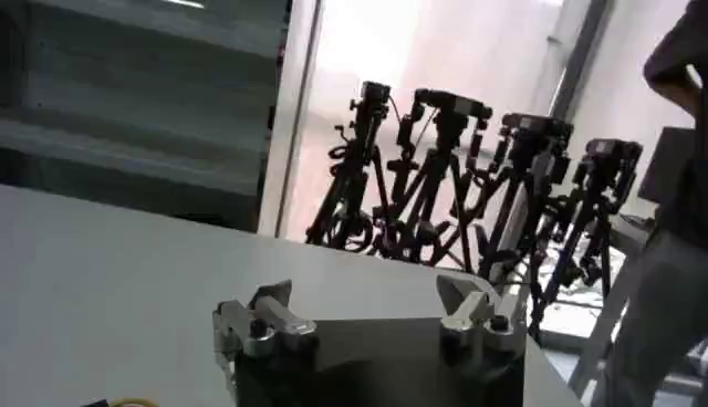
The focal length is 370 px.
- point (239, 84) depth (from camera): 1.26 m
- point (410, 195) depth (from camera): 1.20 m
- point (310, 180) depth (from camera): 1.53 m
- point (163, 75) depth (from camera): 1.24 m
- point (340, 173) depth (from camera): 1.11 m
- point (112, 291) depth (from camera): 0.34 m
